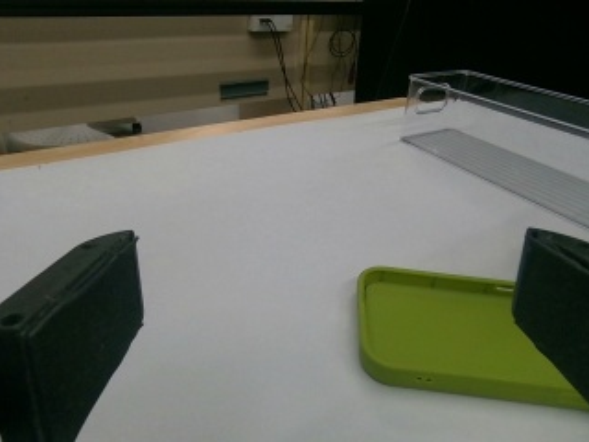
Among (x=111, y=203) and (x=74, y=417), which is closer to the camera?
(x=74, y=417)

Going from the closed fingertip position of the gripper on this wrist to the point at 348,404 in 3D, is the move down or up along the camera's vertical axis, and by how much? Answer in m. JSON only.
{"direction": "down", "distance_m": 0.075}

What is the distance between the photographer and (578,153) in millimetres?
326

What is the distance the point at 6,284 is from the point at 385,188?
0.296m

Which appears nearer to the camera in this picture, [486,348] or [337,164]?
[486,348]

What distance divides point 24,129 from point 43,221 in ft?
3.975

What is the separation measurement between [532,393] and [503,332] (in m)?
0.042

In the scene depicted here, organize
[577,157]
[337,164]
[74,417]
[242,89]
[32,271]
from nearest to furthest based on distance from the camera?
[74,417], [32,271], [577,157], [337,164], [242,89]

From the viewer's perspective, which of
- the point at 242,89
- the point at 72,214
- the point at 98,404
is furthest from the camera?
the point at 242,89

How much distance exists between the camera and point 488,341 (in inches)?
8.49

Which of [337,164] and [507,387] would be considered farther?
[337,164]

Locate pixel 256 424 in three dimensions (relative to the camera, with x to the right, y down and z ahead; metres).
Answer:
(-0.016, 0.087, 0.169)

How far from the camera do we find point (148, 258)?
0.261 metres

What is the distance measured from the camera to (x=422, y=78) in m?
0.443

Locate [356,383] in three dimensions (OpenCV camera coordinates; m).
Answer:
(0.029, 0.077, 0.189)

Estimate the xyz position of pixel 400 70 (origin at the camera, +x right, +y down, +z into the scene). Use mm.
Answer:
(372, -530, 1416)

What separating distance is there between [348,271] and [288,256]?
42 millimetres

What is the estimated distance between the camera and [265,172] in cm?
38.2

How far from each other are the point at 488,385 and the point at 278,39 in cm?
158.1

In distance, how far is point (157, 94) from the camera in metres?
1.416

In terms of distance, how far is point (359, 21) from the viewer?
66.51 inches

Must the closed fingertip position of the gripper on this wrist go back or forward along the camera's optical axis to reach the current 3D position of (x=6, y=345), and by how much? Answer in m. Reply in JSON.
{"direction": "back", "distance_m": 0.060}

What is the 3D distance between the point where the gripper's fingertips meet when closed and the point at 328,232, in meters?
0.186

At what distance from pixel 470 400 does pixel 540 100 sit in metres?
0.335

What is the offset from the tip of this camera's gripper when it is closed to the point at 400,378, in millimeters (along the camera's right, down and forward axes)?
(43, 66, 74)

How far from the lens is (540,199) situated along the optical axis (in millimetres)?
355

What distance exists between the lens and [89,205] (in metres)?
0.314
